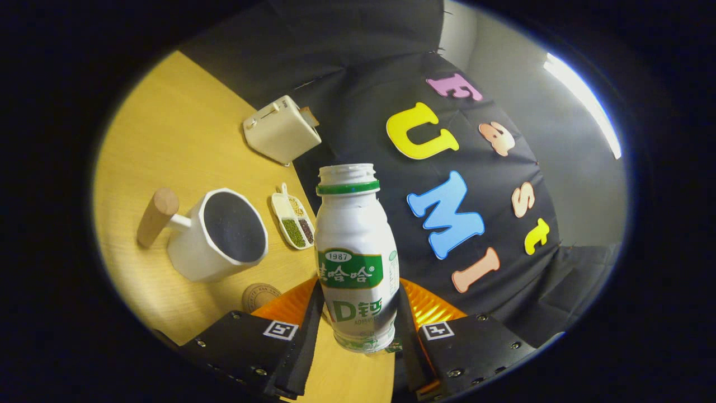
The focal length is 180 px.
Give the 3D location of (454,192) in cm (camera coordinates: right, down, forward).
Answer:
(42.3, -8.6, 77.5)

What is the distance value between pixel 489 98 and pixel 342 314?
4.892 ft

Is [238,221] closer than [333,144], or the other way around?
[238,221]

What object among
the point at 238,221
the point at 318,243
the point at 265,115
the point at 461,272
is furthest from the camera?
the point at 461,272

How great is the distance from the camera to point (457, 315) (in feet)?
0.25

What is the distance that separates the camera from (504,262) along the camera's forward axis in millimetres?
717

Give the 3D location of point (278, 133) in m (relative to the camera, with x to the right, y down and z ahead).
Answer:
(-0.235, -0.238, 0.431)

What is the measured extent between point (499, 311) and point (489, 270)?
0.28m

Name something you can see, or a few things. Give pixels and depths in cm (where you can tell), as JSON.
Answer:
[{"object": "white faceted cup", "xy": [215, 235]}, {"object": "white plastic bottle", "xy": [356, 252], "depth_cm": 9.4}, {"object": "wooden table", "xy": [168, 140]}, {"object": "small white divided dish", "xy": [292, 221], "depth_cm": 45.0}, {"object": "round brown coaster", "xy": [259, 295], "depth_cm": 20.0}, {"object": "cream toaster", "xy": [281, 130], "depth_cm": 42.6}]

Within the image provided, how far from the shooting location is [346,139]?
836 mm

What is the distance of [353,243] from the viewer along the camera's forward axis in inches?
3.73

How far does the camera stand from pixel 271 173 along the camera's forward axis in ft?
1.75

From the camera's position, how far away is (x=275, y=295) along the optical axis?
0.23 m

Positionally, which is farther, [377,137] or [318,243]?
[377,137]

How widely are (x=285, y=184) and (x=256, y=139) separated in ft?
0.67

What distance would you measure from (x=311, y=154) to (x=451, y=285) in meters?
1.00

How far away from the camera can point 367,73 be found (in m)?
0.86

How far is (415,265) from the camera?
30.02 inches
